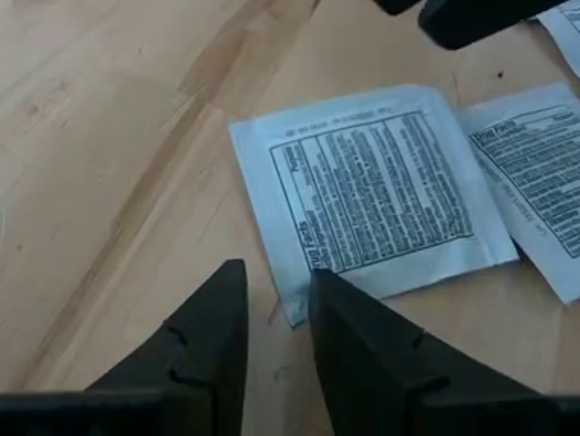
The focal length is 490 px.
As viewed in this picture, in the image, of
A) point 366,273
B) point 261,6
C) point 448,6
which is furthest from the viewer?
point 261,6

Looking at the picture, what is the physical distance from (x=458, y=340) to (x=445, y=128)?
0.053 meters

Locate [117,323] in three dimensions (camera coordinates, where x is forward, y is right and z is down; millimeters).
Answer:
(101, -36, 22)

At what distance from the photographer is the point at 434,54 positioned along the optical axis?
14.9 cm

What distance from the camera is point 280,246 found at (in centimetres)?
11.3

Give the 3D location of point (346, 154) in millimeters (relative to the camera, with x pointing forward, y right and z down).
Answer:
(124, 13, -16)

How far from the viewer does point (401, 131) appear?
0.419 ft

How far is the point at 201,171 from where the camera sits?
0.397ft

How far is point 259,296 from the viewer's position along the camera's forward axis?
0.108 metres

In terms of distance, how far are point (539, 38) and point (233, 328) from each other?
5.39 inches

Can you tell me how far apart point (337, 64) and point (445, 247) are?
61mm

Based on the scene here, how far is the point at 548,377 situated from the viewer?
0.109 metres

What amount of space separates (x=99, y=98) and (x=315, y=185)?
62 millimetres

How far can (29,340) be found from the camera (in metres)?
0.097

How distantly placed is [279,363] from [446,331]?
0.037 m

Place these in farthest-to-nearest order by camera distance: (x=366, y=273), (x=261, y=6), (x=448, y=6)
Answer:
(x=261, y=6) > (x=366, y=273) > (x=448, y=6)

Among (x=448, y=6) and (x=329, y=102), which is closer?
(x=448, y=6)

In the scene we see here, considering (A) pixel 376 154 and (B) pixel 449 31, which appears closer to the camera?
(B) pixel 449 31

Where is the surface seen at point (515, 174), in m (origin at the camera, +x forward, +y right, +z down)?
(0.130, 0.056, -0.011)

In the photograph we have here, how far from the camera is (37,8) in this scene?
0.139 metres

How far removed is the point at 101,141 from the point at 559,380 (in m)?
0.117

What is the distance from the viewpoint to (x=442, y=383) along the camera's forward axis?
6.4 cm

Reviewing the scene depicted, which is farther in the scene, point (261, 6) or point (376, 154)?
point (261, 6)
